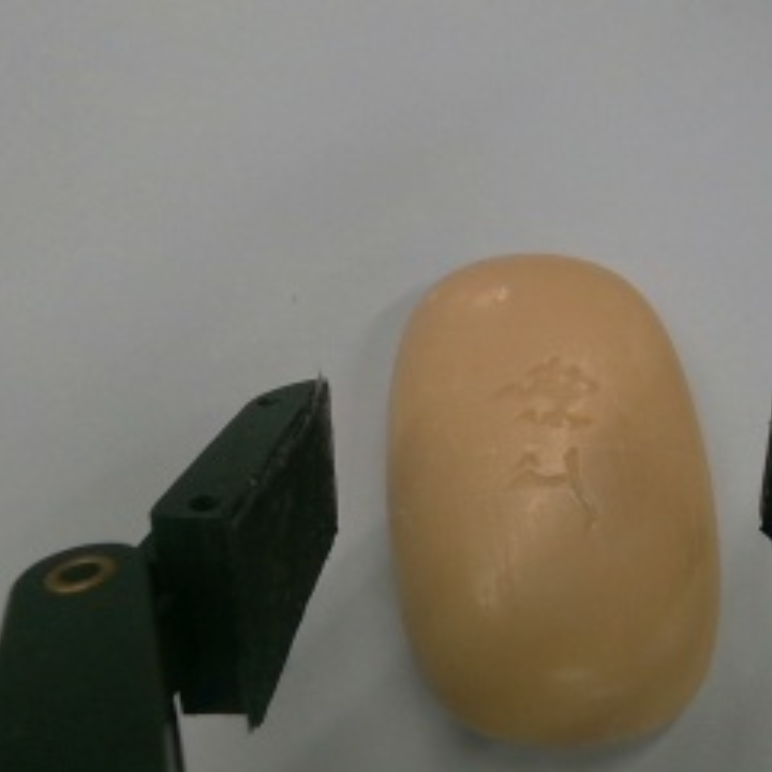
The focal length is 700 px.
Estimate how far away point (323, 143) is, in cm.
18.0
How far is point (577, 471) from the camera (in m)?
0.117
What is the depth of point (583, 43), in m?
0.199
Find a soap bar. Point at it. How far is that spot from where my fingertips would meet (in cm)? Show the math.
Where the fingertips would meet: pixel (535, 432), depth ≈ 11.4 cm
Soap bar: pixel (548, 490), depth ≈ 11.5 cm
Ahead = object depth - fingertip depth = 11.5 - 11.4 = 0.1 cm
Right of the fingertips ≈ 0.2 cm
Down from the fingertips ≈ 1.0 cm
Total distance = sqrt(ahead^2 + right^2 + down^2) = sqrt(0.1^2 + 0.2^2 + 1.0^2) = 1.0 cm
